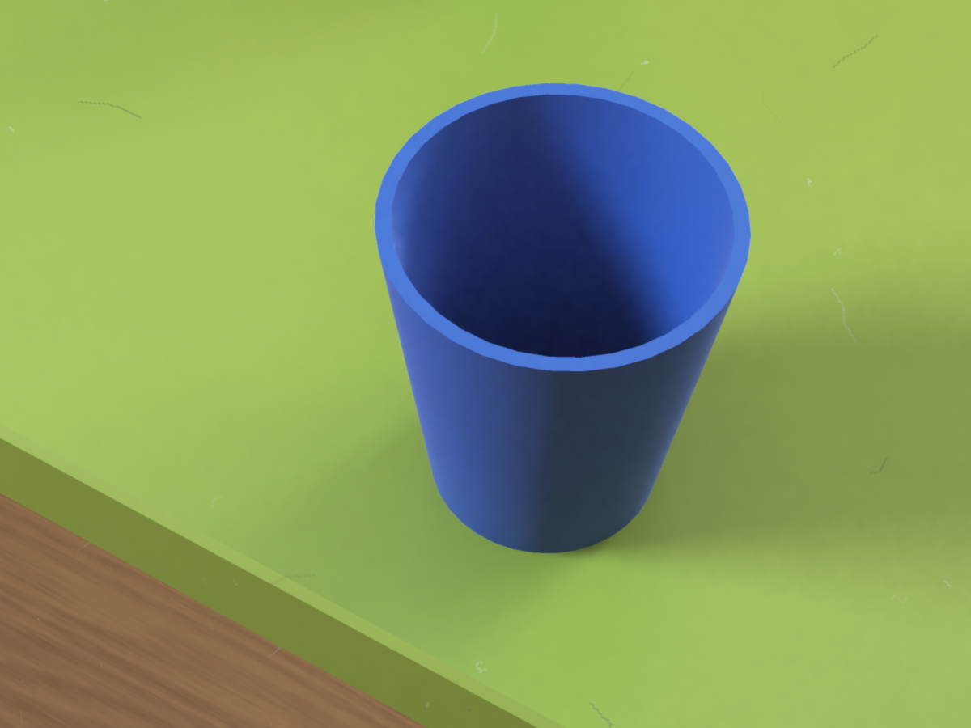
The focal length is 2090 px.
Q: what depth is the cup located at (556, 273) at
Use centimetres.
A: About 43.5cm
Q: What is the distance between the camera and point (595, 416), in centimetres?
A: About 37.9cm
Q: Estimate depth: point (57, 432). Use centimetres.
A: About 44.6cm
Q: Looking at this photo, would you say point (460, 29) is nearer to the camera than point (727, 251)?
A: No
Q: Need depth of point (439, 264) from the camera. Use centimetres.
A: About 41.7cm
